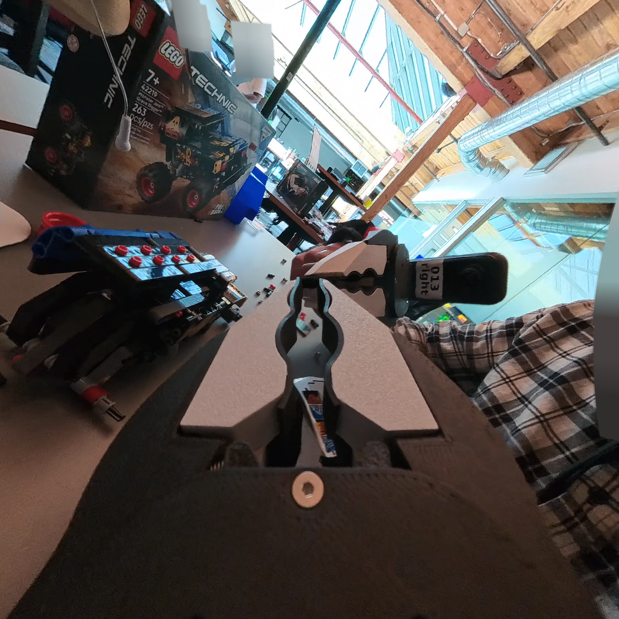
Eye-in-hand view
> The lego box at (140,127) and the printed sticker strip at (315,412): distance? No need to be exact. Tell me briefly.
Looks like 0.34 m.
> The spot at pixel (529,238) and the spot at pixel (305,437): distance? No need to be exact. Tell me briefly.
Looks like 4.56 m.
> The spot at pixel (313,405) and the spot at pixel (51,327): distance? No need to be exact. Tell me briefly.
Looks like 0.23 m.
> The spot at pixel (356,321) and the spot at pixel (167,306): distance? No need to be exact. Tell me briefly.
Looks like 0.12 m.
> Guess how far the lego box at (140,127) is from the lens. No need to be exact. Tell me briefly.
0.25 m, roughly.
